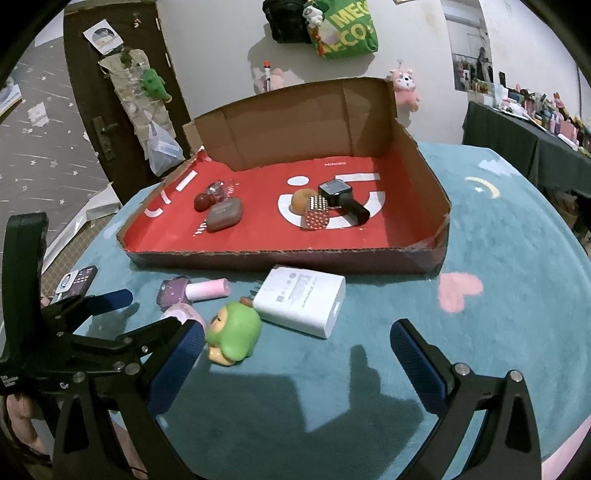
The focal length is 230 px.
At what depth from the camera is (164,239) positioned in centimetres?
28.1

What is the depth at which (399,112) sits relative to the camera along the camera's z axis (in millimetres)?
1005

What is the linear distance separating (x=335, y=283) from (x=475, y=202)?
9.00 inches

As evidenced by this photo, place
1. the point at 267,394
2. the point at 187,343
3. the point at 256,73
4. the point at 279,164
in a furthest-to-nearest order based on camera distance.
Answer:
the point at 256,73
the point at 279,164
the point at 267,394
the point at 187,343

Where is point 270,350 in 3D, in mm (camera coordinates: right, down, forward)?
(-19, 69, 156)

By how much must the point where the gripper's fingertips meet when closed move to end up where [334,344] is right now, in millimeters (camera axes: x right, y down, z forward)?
(26, 26, 20)

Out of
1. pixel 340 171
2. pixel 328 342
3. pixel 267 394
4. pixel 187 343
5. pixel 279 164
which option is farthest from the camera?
pixel 279 164

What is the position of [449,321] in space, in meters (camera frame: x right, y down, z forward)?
(0.114, 0.048, 0.136)

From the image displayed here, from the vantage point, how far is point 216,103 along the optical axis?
47.22 inches

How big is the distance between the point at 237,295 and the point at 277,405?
0.349 ft

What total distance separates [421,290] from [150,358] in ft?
0.602

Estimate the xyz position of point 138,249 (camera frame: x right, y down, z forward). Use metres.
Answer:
(-0.218, -0.009, 0.259)

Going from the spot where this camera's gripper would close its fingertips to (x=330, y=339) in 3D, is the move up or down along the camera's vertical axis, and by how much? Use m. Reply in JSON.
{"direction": "down", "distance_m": 0.023}

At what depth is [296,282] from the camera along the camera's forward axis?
0.166 m

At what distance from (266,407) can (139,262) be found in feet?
0.812

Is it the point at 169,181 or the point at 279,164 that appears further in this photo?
the point at 279,164

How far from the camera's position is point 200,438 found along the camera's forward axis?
110mm

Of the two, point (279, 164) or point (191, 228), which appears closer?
point (191, 228)

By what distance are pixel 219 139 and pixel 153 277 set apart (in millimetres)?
283

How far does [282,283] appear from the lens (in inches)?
6.64

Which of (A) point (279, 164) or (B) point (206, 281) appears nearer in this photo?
(B) point (206, 281)

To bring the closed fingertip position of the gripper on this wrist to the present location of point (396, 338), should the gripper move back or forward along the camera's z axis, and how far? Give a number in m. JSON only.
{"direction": "back", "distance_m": 0.028}

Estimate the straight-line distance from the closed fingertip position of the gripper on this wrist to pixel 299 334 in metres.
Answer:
0.039

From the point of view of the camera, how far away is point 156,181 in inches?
43.69

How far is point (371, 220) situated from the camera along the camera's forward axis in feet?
0.757

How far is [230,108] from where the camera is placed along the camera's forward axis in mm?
324

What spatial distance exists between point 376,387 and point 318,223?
0.163 metres
